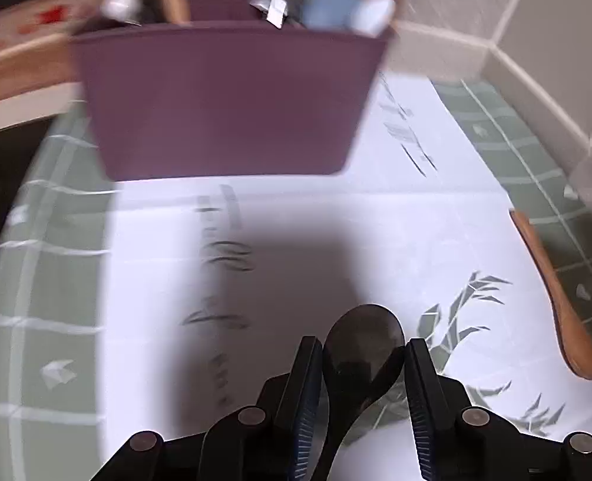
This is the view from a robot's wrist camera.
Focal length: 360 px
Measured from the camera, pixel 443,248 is 226 mm away.
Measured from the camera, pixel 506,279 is 216 mm away.
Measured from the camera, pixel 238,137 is 217 mm away.
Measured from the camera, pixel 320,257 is 212 mm away.
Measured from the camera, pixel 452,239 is 232 mm away.
